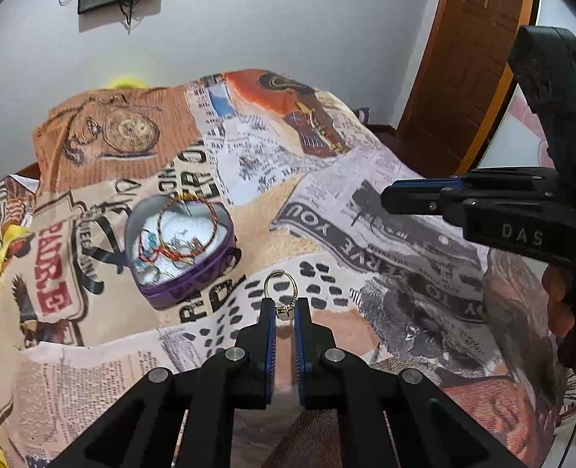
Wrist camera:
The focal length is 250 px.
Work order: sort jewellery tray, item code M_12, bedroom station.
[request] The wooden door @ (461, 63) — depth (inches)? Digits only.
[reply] 45.2
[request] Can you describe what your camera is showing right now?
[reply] My black gripper is holding up a small ring-shaped item above a bed with a patterned cover, with a purple container of bands or jewellery on the bed and another black gripper at the right.
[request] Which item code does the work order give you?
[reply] The code is M_12.
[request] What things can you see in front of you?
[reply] I can see a patterned bedspread, a purple container with colourful bands or jewellery in it, a small ring-shaped item, black grippers, a pale wall and a brown door.
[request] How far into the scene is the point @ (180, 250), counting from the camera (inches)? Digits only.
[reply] 7.6
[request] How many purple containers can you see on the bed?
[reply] There is one purple container on the bed.
